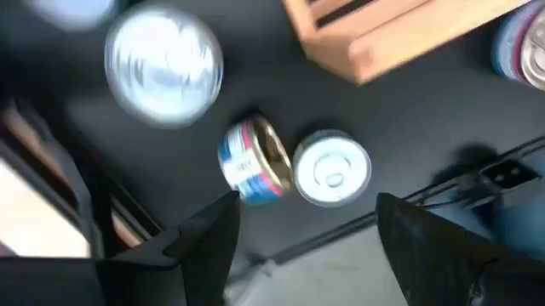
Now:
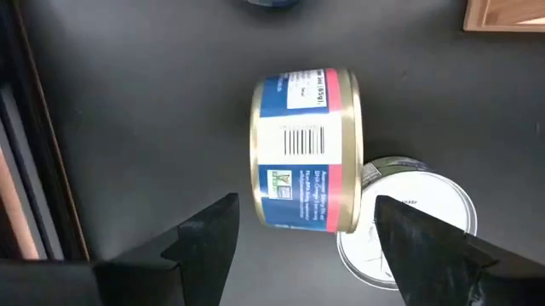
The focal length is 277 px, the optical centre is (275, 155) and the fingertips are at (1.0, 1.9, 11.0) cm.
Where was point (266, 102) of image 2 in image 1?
[222, 153]
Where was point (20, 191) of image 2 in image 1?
[125, 223]
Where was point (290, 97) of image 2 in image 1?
[230, 148]
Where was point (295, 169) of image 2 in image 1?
[247, 179]
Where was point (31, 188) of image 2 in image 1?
[130, 221]
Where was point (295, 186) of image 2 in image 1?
[251, 186]
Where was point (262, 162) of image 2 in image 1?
[233, 182]
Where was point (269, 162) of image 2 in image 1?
[236, 181]
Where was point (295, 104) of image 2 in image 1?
[233, 152]
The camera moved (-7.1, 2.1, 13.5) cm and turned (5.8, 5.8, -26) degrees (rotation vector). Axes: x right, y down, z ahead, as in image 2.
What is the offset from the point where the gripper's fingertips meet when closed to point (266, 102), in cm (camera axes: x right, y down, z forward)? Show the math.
In image 1: (222, 153)
Lens distortion: small
With the camera's turn undone = (222, 153) rotated by (-5.8, -5.8, 26) degrees = (193, 150)
Disparity in x = 193 - 266 = -73 px
Pixels from centre = 193 - 275 = -82 px
Depth = (focal length * move right - pixels from centre * move ahead) / disparity = (277 * (-7.1) - (-82) * 13.5) / (-73) = (-1966.7 - (-1107)) / (-73) = -859.7 / (-73) = 11.8 cm
Right of the camera = (x - centre x) * depth / focal length = (266 - 275) * 11.8 / 277 = -0.4 cm
Down from the camera = (y - centre y) * depth / focal length = (102 - 155) * 11.8 / 277 = -2.3 cm
Offset = (right, down, depth) - fingertips = (-0.4, -2.3, 11.8) - (1.0, 1.9, 11.0) = (-1.4, -4.2, 0.8) cm
Between the fingers? no
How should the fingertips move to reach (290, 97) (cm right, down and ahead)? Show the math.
In image 1: (230, 148)
Lens distortion: small
With the camera's turn undone = (230, 148) rotated by (-5.8, -5.8, 26) degrees = (203, 150)
Disparity in x = 203 - 290 = -87 px
Pixels from centre = 203 - 275 = -72 px
Depth = (focal length * move right - pixels from centre * move ahead) / disparity = (277 * (-7.1) - (-72) * 13.5) / (-87) = (-1966.7 - (-972)) / (-87) = -994.7 / (-87) = 11.4 cm
Right of the camera = (x - centre x) * depth / focal length = (290 - 275) * 11.4 / 277 = 0.6 cm
Down from the camera = (y - centre y) * depth / focal length = (97 - 155) * 11.4 / 277 = -2.4 cm
Offset = (right, down, depth) - fingertips = (0.6, -2.4, 11.4) - (1.0, 1.9, 11.0) = (-0.4, -4.3, 0.4) cm
Between the fingers? no
